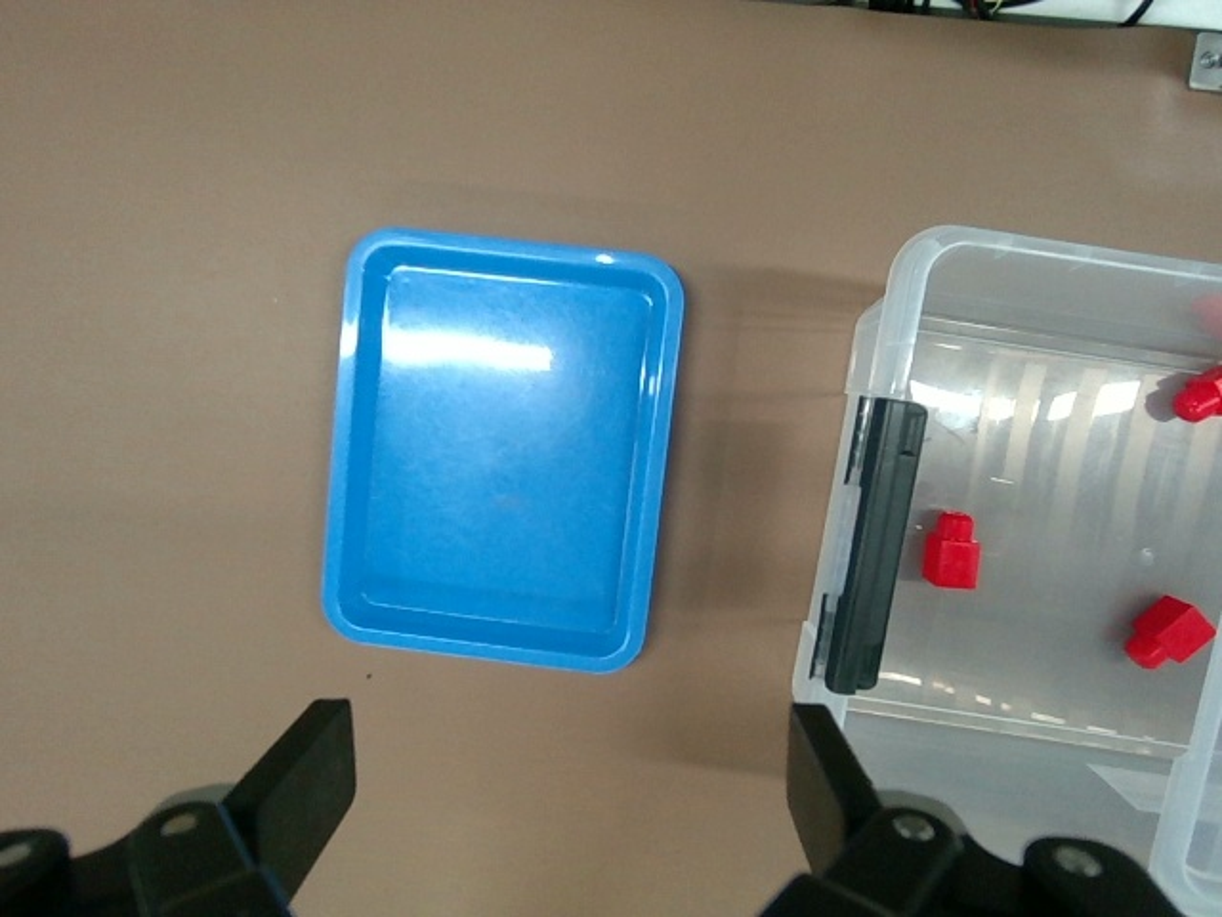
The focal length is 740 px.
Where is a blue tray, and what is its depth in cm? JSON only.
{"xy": [506, 381], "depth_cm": 60.1}
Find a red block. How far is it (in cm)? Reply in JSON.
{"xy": [1173, 629], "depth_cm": 56.9}
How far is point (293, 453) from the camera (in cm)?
61.3
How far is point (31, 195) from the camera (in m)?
0.60
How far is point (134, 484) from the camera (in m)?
0.62
